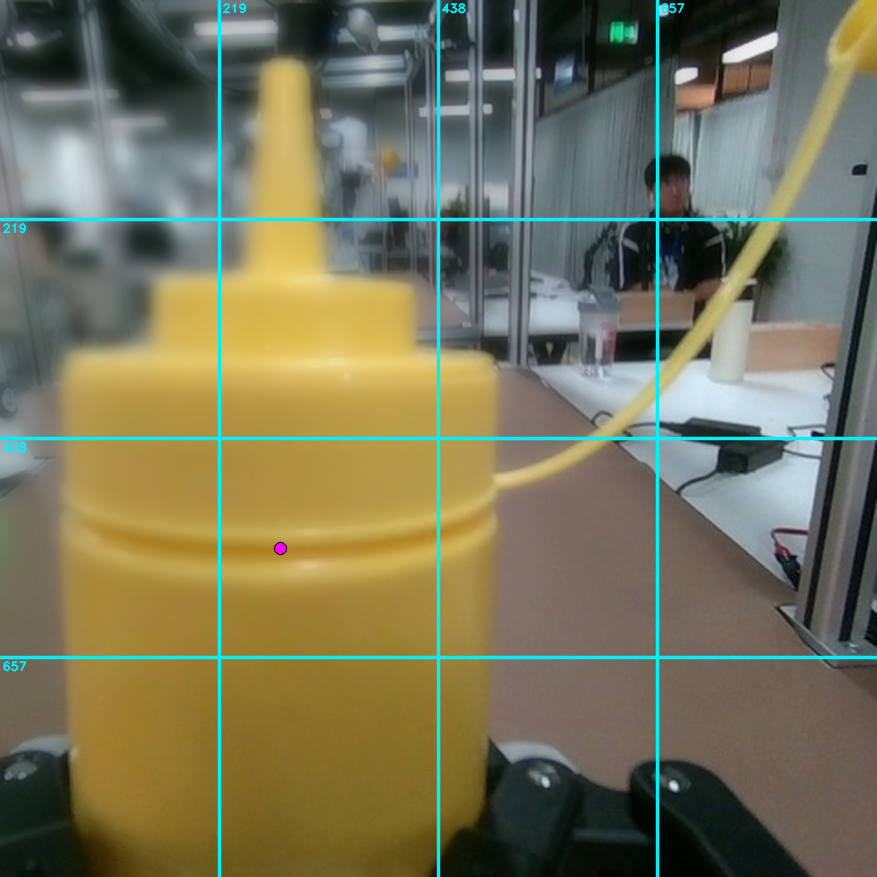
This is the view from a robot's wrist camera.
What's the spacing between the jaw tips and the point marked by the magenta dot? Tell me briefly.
10.3 cm, roughly.

